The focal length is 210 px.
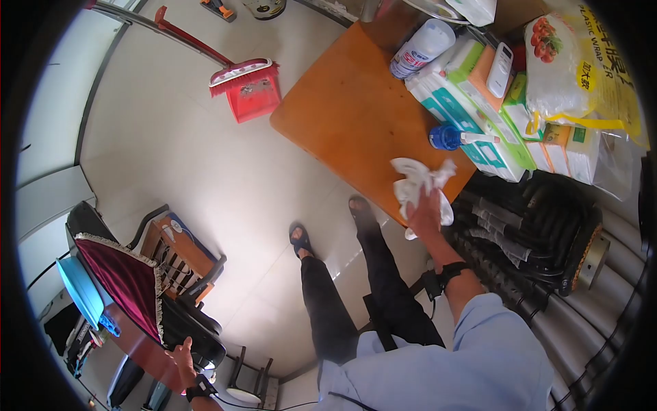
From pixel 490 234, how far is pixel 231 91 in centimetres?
120.5

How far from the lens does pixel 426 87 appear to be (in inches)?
15.93

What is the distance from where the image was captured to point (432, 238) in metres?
0.50

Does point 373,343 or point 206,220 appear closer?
point 373,343

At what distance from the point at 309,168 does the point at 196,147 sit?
65.8cm

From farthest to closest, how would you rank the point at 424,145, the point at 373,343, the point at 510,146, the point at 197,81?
the point at 197,81 > the point at 424,145 > the point at 373,343 > the point at 510,146

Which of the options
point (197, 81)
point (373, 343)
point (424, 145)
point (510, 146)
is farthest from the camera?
point (197, 81)

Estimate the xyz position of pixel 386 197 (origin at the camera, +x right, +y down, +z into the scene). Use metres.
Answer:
(0.138, -0.022, 0.572)

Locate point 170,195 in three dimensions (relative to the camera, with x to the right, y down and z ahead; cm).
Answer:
(-106.1, -6.2, 102.8)

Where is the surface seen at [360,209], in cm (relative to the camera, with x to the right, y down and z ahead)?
(11.3, 2.3, 100.8)

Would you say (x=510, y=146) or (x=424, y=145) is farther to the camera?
(x=424, y=145)

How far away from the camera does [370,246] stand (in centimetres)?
79.2

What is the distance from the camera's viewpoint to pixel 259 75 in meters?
0.72

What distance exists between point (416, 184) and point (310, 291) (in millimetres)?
566

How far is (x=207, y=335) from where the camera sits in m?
0.51

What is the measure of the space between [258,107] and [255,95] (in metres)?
0.07

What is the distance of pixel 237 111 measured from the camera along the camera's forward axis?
88.0cm

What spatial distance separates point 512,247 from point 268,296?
1.32 metres

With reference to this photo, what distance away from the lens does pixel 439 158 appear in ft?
1.79

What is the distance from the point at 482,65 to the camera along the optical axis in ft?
0.81

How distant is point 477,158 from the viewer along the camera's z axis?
0.50m

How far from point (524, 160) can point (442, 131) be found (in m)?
0.23
